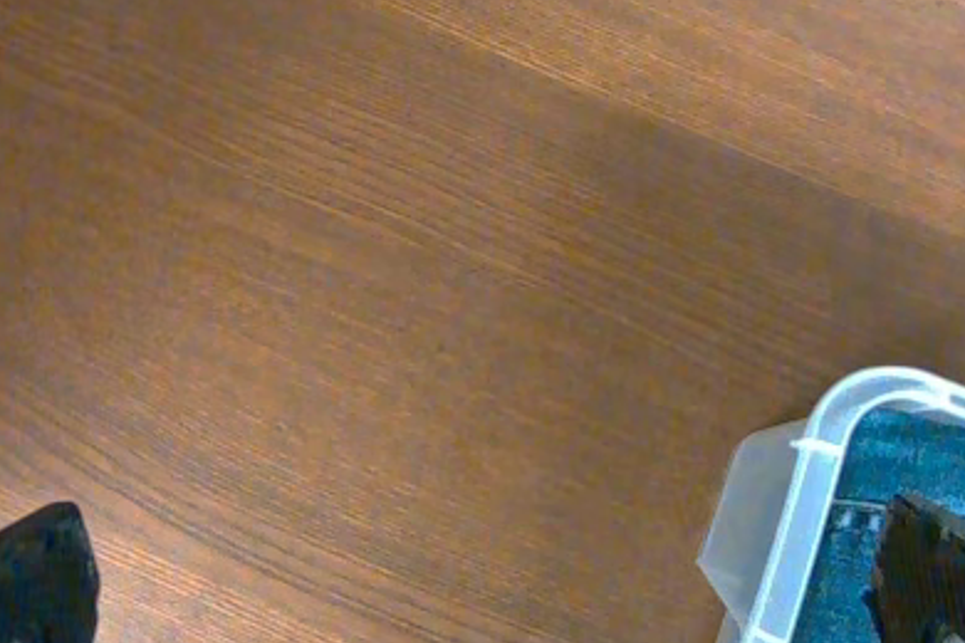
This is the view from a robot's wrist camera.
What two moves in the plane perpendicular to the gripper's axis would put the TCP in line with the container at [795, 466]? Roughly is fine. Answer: right 92 millimeters, down 91 millimeters
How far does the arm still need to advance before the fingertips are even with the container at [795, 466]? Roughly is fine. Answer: 120 millimeters
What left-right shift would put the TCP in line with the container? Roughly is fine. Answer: right 92 millimeters
